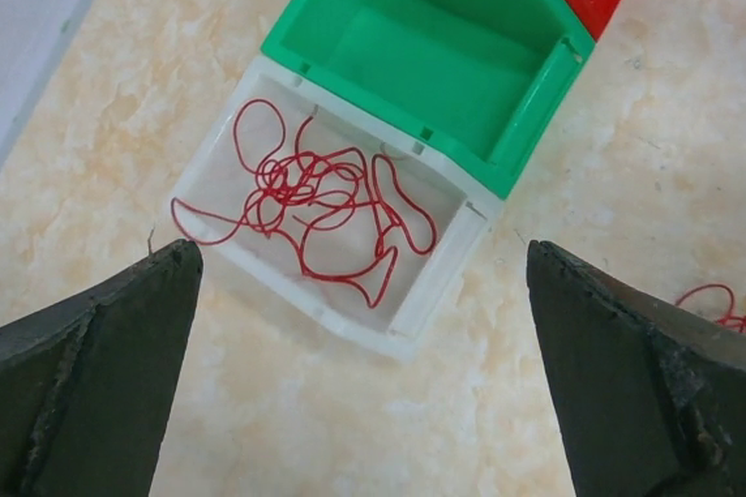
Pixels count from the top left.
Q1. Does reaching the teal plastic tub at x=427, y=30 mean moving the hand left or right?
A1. right

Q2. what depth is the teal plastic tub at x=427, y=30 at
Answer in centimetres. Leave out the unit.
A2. 42.3

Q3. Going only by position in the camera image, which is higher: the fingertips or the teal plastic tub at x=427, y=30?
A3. the teal plastic tub at x=427, y=30

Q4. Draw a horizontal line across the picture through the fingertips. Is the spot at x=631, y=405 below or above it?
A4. below

